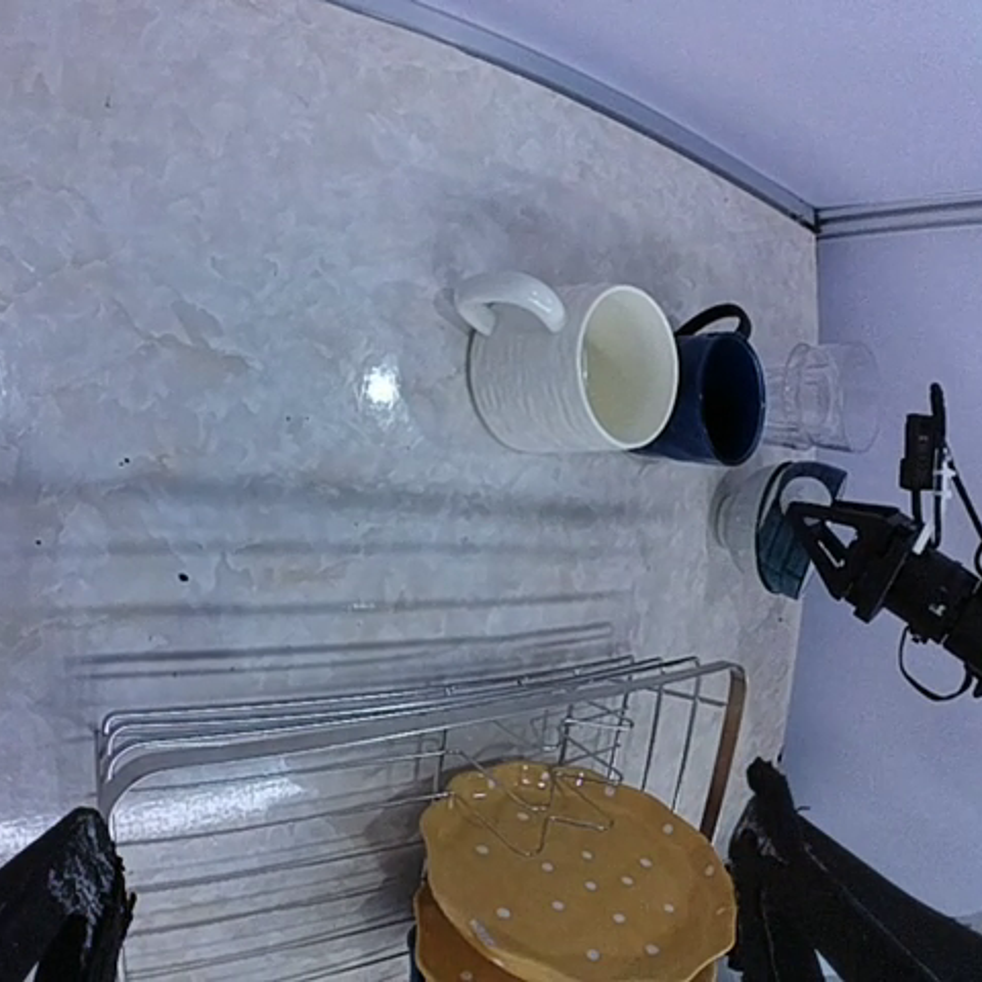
side shift to align with the rack @ column 269, row 727 ... left 78 mm
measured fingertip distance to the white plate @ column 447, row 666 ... not in frame
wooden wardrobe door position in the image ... no wooden wardrobe door in this image
can see the yellow plate ... yes
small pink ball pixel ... small pink ball not visible
the cream mug @ column 565, row 369 L/R of the jaws ... right
